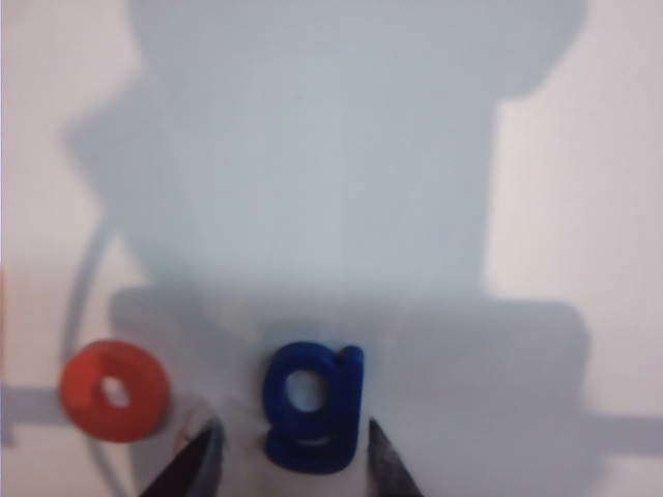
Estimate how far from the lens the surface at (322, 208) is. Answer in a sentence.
From the lens, the surface at (322, 208) is about 96 mm away.
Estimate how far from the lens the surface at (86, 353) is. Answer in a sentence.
From the lens, the surface at (86, 353) is about 108 mm away.
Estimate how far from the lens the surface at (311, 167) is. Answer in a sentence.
From the lens, the surface at (311, 167) is about 94 mm away.
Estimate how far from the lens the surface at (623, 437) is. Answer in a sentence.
From the lens, the surface at (623, 437) is about 108 mm away.
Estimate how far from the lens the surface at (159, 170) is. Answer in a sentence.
From the lens, the surface at (159, 170) is about 96 mm away.
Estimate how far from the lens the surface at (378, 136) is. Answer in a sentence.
From the lens, the surface at (378, 136) is about 91 mm away.
